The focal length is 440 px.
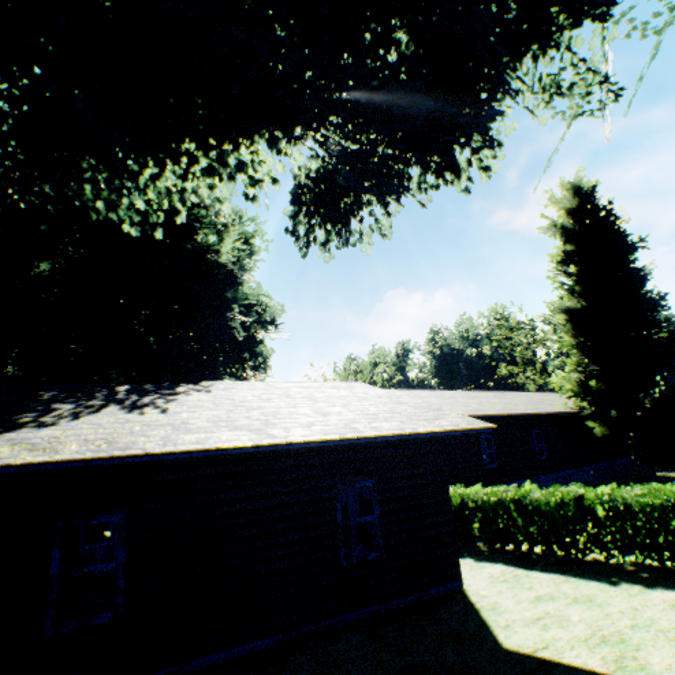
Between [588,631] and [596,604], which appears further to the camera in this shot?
[596,604]

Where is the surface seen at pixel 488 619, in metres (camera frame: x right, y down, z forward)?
(2.90, 5.39, 8.36)

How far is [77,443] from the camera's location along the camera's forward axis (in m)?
7.29

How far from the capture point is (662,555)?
961cm

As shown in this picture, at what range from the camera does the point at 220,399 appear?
11.5 m

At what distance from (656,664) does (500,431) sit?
1754 cm

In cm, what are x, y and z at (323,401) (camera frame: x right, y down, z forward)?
(-36, 174, 1213)

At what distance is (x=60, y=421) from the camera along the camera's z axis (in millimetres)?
8543

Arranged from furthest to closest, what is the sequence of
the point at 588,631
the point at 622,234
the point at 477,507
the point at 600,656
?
the point at 622,234, the point at 477,507, the point at 588,631, the point at 600,656

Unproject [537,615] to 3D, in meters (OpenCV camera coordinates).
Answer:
(3.82, 5.28, 8.27)

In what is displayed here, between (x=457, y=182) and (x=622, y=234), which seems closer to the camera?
(x=457, y=182)

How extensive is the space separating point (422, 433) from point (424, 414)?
1.69m

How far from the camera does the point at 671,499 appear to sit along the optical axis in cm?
974

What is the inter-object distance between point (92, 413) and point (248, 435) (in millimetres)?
3506

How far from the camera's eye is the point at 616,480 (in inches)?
1104

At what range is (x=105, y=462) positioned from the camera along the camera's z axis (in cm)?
684

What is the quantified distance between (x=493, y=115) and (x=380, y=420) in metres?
7.01

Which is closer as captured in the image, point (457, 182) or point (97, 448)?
point (97, 448)

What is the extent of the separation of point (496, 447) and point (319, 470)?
15932 mm

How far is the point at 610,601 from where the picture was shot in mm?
8483

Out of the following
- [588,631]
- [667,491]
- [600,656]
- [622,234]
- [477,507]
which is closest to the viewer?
[600,656]

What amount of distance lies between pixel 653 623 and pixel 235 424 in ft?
27.2

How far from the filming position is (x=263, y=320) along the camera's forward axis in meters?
31.8
